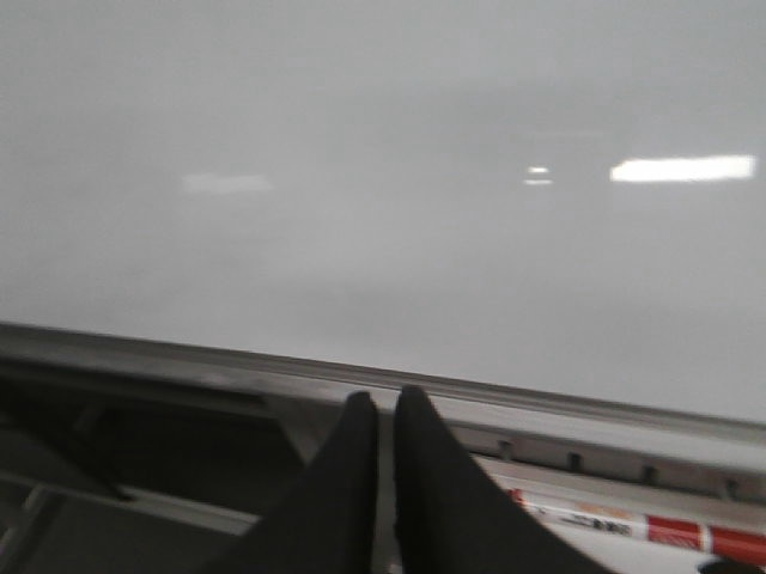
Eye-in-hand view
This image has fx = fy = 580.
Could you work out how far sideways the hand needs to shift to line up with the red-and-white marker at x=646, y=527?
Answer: 15.5 centimetres right
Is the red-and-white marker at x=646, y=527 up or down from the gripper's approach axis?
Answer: Down
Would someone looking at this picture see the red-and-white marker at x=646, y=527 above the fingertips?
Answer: No
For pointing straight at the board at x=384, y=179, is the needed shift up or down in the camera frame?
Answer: Up
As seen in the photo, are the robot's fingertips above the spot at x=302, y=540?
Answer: Yes
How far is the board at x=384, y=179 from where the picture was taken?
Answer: Approx. 24.1 centimetres
